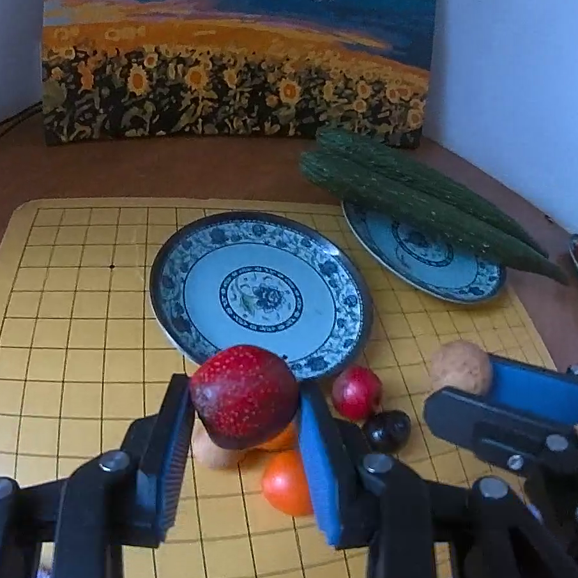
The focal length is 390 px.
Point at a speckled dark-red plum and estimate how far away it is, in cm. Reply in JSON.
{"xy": [243, 396], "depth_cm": 10.1}
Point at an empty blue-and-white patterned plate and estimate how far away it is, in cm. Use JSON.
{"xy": [188, 323], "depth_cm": 23.6}
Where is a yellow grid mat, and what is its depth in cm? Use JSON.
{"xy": [65, 335], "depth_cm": 22.1}
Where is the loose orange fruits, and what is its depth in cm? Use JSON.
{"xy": [287, 482], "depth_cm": 16.0}
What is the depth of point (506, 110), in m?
0.446
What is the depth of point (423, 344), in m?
0.263
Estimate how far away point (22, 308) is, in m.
0.227
